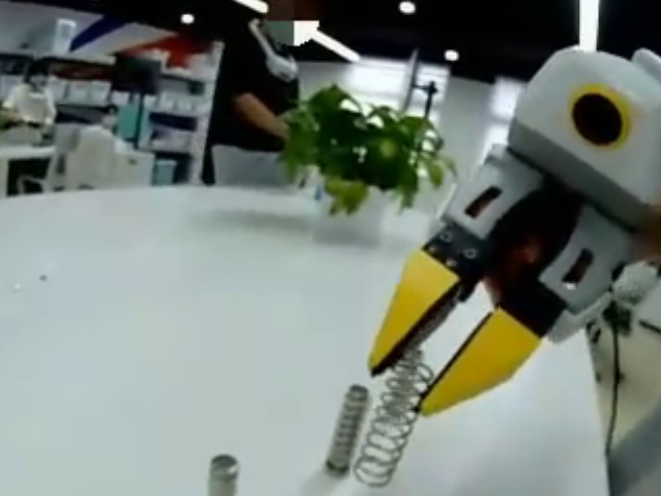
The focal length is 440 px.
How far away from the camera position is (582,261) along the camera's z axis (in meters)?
0.168

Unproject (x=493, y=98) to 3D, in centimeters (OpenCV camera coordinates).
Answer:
(170.3, -165.4, 433.4)

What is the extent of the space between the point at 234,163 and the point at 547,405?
1.337m

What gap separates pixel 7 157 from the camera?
2107mm

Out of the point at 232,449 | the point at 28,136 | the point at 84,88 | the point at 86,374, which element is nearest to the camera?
the point at 232,449

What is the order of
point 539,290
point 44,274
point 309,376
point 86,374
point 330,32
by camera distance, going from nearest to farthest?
1. point 539,290
2. point 86,374
3. point 309,376
4. point 44,274
5. point 330,32

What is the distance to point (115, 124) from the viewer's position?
346.1 cm

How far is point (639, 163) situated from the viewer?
14.9 cm

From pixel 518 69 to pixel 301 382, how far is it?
488.5cm

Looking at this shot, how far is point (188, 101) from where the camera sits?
458.5 centimetres

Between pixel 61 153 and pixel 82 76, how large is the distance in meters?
2.341

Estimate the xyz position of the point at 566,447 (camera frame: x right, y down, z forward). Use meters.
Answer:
(0.202, 0.159, 0.306)

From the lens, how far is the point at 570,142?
0.169 meters

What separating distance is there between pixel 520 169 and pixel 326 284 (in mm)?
440

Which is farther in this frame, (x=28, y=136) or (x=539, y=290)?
(x=28, y=136)

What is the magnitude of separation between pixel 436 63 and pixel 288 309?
4804 millimetres

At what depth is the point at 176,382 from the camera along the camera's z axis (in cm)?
29.9

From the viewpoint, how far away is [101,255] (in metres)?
0.563

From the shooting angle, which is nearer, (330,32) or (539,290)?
(539,290)

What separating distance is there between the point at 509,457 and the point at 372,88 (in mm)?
5048

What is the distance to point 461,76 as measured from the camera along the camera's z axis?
4.526 meters

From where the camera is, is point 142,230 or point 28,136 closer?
point 142,230

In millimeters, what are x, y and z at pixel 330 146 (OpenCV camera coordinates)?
(0, -214, 915)
